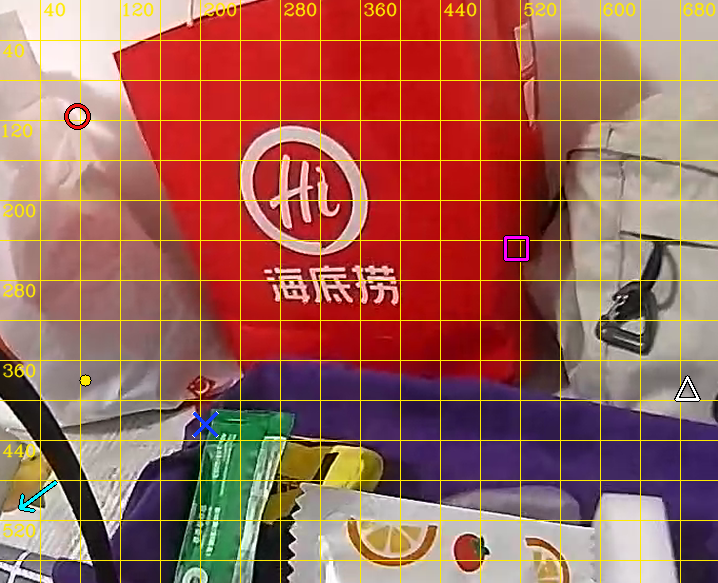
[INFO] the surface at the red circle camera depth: 58.2 centimetres.
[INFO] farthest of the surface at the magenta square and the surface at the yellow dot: The surface at the yellow dot.
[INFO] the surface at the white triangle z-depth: 32.0 centimetres.
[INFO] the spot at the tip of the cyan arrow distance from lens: 44.5 centimetres.
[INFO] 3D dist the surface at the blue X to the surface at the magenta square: 22.3 centimetres.
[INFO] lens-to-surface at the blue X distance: 40.8 centimetres.
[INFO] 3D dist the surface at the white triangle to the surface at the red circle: 57.1 centimetres.
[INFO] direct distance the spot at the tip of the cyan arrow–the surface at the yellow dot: 11.7 centimetres.
